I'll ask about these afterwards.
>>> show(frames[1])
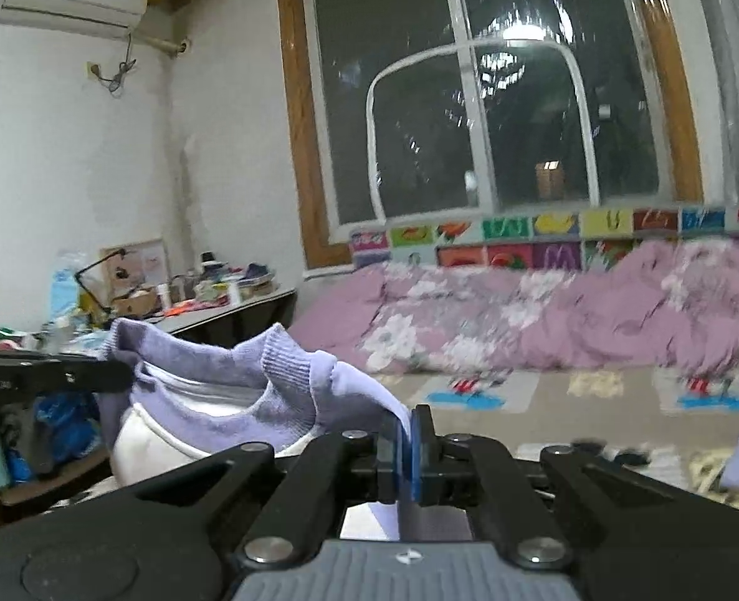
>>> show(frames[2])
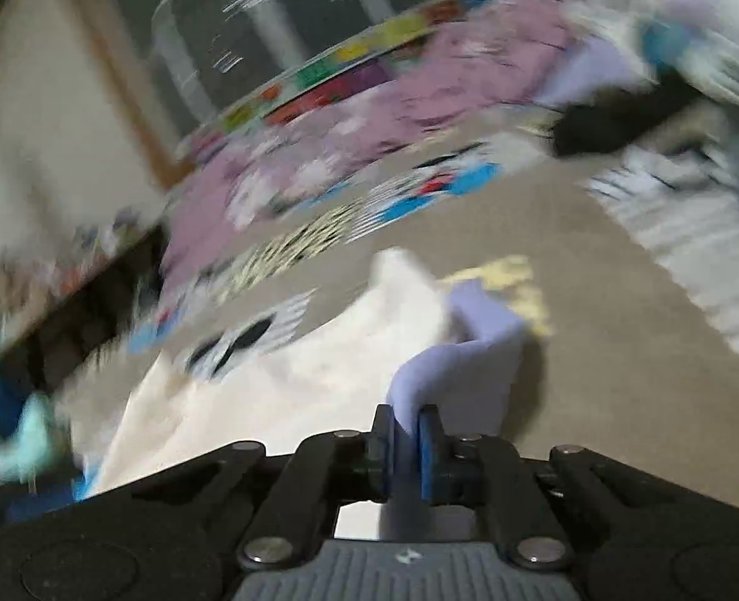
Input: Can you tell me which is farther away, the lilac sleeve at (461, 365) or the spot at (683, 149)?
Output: the spot at (683, 149)
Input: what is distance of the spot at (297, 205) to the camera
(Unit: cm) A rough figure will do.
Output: 130 cm
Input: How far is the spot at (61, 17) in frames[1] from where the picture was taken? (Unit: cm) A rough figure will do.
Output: 141 cm
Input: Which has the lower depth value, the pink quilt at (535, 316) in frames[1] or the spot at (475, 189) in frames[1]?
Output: the pink quilt at (535, 316) in frames[1]
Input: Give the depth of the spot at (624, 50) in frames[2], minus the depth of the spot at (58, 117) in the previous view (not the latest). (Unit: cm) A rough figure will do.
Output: -98 cm
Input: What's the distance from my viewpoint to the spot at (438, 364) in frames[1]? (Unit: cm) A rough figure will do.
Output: 125 cm
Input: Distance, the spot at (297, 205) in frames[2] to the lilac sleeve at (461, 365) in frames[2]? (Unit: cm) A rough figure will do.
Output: 120 cm
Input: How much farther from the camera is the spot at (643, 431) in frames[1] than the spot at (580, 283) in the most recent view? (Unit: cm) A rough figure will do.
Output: 48 cm
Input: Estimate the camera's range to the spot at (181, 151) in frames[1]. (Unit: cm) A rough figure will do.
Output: 213 cm
